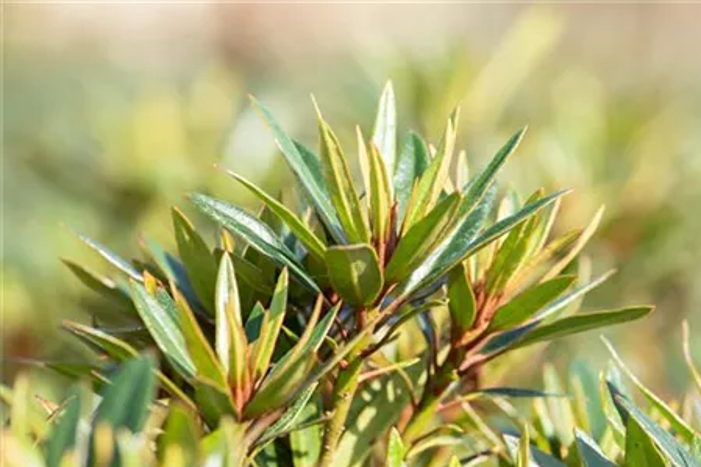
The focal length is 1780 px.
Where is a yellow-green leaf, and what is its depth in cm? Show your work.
Location: (355, 274)
Edge pixels: (338, 247), (372, 302)
Size in the image = √((372 − 338)² + (302 − 247)²) = 65 px
Real size ≈ 1.8 cm
Depth = focal length × real size / size in the image = 1780 × 1.8 / 65 = 49.3 cm
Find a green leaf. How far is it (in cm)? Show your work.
Location: (470, 242)
Edge pixels: (403, 288), (565, 191)
Size in the image = √((565 − 403)² + (288 − 191)²) = 189 px
Real size ≈ 5.6 cm
Depth = focal length × real size / size in the image = 1780 × 5.6 / 189 = 52.7 cm
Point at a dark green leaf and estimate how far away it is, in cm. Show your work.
Location: (305, 174)
Edge pixels: (253, 99), (345, 242)
Size in the image = √((345 − 253)² + (242 − 99)²) = 170 px
Real size ≈ 5.1 cm
Depth = focal length × real size / size in the image = 1780 × 5.1 / 170 = 53.4 cm
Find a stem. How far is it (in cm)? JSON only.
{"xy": [334, 427], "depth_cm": 52.7}
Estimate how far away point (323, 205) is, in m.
0.530
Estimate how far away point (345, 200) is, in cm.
52.3
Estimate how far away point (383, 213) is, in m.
0.525
